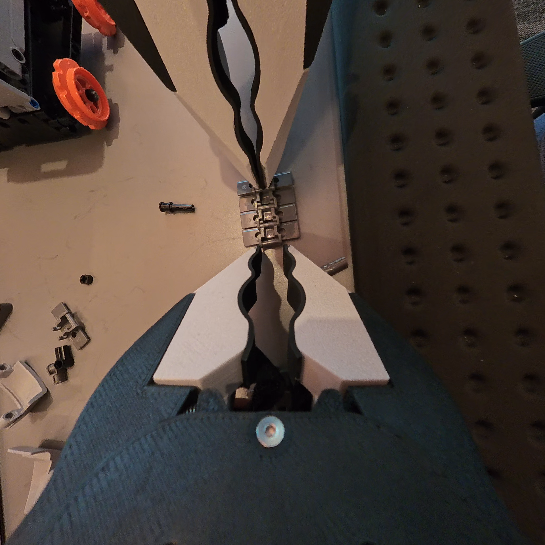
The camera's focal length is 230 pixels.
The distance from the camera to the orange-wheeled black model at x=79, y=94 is 0.16 m.
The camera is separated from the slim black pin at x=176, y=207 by 0.16 m.
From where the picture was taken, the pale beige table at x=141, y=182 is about 0.18 m away.
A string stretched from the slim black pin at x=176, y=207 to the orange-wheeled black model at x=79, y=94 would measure 0.10 m.
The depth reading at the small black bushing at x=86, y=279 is 0.17 m.
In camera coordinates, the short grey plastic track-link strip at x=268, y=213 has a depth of 0.15 m.
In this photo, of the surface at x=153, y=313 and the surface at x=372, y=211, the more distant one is the surface at x=153, y=313.
